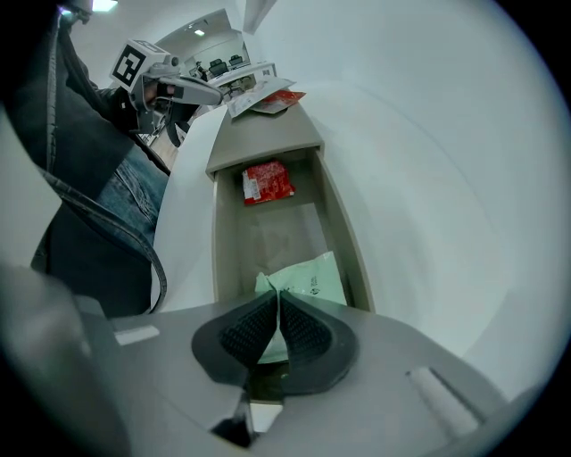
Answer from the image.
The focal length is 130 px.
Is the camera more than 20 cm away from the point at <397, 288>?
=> No.
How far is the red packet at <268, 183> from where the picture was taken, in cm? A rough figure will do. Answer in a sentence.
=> Relative to the camera, the red packet at <268, 183> sits at a depth of 15 cm.
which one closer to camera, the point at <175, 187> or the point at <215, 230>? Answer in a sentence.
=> Measured from the camera, the closer of the point at <175, 187> and the point at <215, 230> is the point at <215, 230>.
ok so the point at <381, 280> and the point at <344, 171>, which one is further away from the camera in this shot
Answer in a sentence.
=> Of the point at <381, 280> and the point at <344, 171>, the one sitting further away is the point at <344, 171>.
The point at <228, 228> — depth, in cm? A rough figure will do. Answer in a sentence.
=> In camera coordinates, the point at <228, 228> has a depth of 13 cm.
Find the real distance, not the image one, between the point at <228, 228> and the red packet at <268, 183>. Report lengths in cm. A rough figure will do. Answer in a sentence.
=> The 3D distance between the point at <228, 228> and the red packet at <268, 183> comes to 7 cm.
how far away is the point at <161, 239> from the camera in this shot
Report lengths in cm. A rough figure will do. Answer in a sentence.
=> From the lens, the point at <161, 239> is about 18 cm away.
